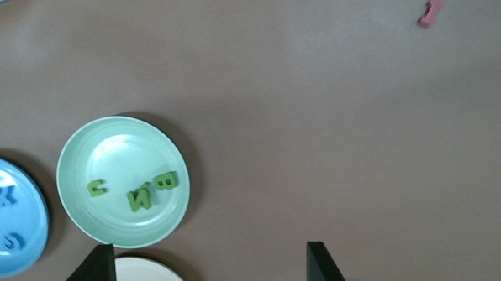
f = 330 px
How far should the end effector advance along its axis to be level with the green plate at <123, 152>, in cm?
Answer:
The green plate at <123, 152> lies ahead of the gripper tips, along the gripper axis, by 32.0 centimeters.
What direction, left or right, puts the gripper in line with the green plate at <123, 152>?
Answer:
To reach the green plate at <123, 152>, the hand has to go left.
